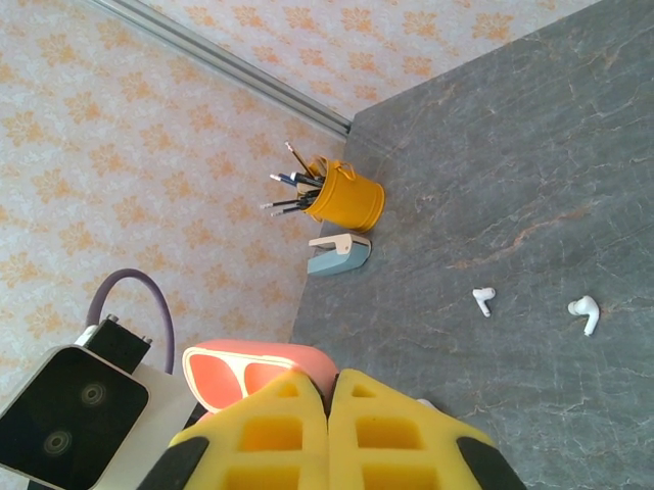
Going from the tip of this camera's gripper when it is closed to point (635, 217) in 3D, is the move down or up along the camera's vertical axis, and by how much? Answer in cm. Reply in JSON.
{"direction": "up", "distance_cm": 5.6}

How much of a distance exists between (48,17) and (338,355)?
72.1 centimetres

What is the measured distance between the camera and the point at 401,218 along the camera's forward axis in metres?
0.610

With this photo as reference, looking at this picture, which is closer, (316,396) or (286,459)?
(286,459)

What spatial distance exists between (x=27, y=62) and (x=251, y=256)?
0.491 meters

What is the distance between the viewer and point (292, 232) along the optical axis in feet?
2.857

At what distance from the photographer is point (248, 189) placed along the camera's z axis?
0.821 meters

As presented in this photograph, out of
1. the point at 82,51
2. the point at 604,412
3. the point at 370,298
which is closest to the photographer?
the point at 604,412

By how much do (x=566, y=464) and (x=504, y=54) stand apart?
1.591 feet

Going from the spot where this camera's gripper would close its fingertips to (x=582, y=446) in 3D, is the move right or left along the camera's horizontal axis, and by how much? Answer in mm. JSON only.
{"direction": "right", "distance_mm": 202}

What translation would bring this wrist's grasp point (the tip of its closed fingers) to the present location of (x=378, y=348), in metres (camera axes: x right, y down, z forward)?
(0.066, 0.115, 0.468)

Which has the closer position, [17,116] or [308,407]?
[308,407]

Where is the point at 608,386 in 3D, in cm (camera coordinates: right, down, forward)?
(22.3, 11.6, 31.7)

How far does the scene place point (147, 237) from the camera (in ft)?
2.377

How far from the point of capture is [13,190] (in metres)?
0.625

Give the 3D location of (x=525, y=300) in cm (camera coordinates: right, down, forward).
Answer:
(19.5, 5.9, 39.9)

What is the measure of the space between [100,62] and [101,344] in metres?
0.693

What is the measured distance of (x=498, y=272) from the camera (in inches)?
17.18

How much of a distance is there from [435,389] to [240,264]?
1.592 feet

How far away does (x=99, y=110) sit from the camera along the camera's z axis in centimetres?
68.3

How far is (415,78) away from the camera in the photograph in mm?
675

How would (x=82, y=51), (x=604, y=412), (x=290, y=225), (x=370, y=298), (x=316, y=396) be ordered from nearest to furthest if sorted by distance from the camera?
(x=316, y=396), (x=604, y=412), (x=370, y=298), (x=82, y=51), (x=290, y=225)

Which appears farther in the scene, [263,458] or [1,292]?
[1,292]

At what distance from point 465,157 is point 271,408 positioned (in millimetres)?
521

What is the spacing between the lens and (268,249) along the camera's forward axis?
0.843 metres

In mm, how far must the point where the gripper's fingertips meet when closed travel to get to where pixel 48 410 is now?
113

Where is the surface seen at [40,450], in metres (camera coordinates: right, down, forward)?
(-0.100, 0.072, 0.136)
